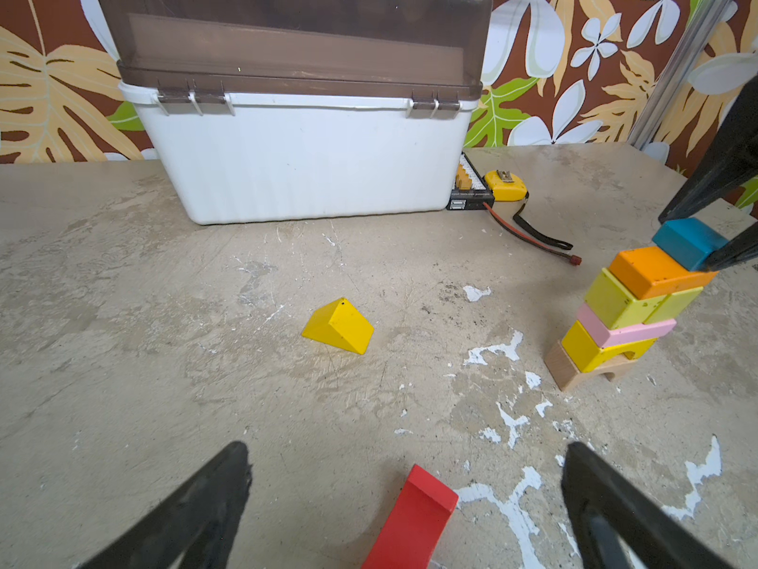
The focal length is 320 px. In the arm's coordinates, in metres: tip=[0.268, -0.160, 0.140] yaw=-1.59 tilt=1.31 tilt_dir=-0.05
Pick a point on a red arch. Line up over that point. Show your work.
Red arch: pixel (415, 512)
Where the gripper would land: (378, 554)
Offset right in the picture ≈ 0.021 m
Offset up in the picture ≈ 0.017 m
Picture right, in the arm's axes = (cos(yaw), sin(yaw)) = (cos(-1.59), sin(-1.59)) = (-0.019, -1.000)
Picture up, in the arm's axes = (-sin(yaw), cos(yaw)) = (1.000, -0.019)
Move = offset right × picture right + offset up × picture up = 0.021 × (-0.019, -1.000) + 0.017 × (1.000, -0.019) = (0.017, -0.021) m
Goal = tip + move = (0.268, -0.160) + (0.017, -0.021) = (0.285, -0.181) m
Distance to move = √(0.017² + (-0.021)²) = 0.027 m
Lined up before moving (within 0.02 m)? 0.027 ≥ 0.02, so no
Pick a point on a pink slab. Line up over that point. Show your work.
Pink slab: pixel (622, 330)
Where the gripper would land: (378, 554)
Offset right in the picture ≈ 0.158 m
Offset up in the picture ≈ 0.104 m
Picture right, in the arm's axes = (cos(yaw), sin(yaw)) = (cos(-1.59), sin(-1.59)) = (-0.019, -1.000)
Picture up, in the arm's axes = (-sin(yaw), cos(yaw)) = (1.000, -0.019)
Move = offset right × picture right + offset up × picture up = 0.158 × (-0.019, -1.000) + 0.104 × (1.000, -0.019) = (0.101, -0.160) m
Goal = tip + move = (0.268, -0.160) + (0.101, -0.160) = (0.369, -0.320) m
Distance to move = √(0.101² + (-0.160)²) = 0.189 m
Lined up before moving (within 0.02 m)? 0.189 ≥ 0.02, so no
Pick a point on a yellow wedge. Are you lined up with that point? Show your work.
Yellow wedge: pixel (338, 326)
Where the gripper would land: (378, 554)
Offset right in the picture ≈ -0.041 m
Offset up in the picture ≈ 0.134 m
Picture right, in the arm's axes = (cos(yaw), sin(yaw)) = (cos(-1.59), sin(-1.59)) = (-0.019, -1.000)
Picture up, in the arm's axes = (-sin(yaw), cos(yaw)) = (1.000, -0.019)
Move = offset right × picture right + offset up × picture up = -0.041 × (-0.019, -1.000) + 0.134 × (1.000, -0.019) = (0.135, 0.038) m
Goal = tip + move = (0.268, -0.160) + (0.135, 0.038) = (0.403, -0.122) m
Distance to move = √(0.135² + 0.038²) = 0.140 m
Lined up (within 0.02 m)? 0.140 ≥ 0.02, so no
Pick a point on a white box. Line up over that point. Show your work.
White box: pixel (296, 157)
Where the gripper would land: (378, 554)
Offset right in the picture ≈ -0.103 m
Offset up in the picture ≈ 0.285 m
Picture right, in the arm's axes = (cos(yaw), sin(yaw)) = (cos(-1.59), sin(-1.59)) = (-0.019, -1.000)
Picture up, in the arm's axes = (-sin(yaw), cos(yaw)) = (1.000, -0.019)
Move = offset right × picture right + offset up × picture up = -0.103 × (-0.019, -1.000) + 0.285 × (1.000, -0.019) = (0.287, 0.098) m
Goal = tip + move = (0.268, -0.160) + (0.287, 0.098) = (0.555, -0.062) m
Distance to move = √(0.287² + 0.098²) = 0.303 m
Lined up before moving (within 0.02 m)? 0.303 ≥ 0.02, so no
